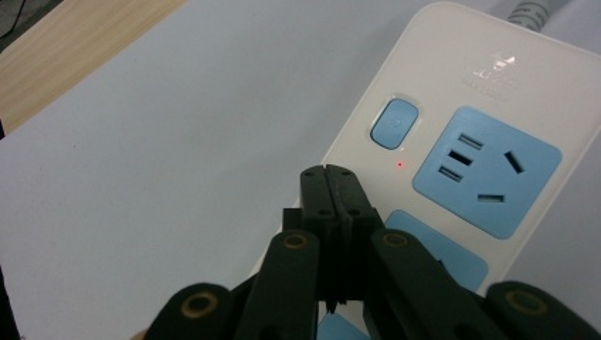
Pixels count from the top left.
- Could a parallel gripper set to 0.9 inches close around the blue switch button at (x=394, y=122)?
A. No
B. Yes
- B
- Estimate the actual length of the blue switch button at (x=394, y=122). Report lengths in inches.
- 0.7 inches
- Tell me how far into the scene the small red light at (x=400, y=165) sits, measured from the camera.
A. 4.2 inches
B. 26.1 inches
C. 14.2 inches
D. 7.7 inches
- A
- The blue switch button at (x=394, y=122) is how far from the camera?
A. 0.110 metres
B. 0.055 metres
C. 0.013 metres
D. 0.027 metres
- A
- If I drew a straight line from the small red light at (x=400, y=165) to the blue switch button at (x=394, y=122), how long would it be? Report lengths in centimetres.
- 1.6 centimetres
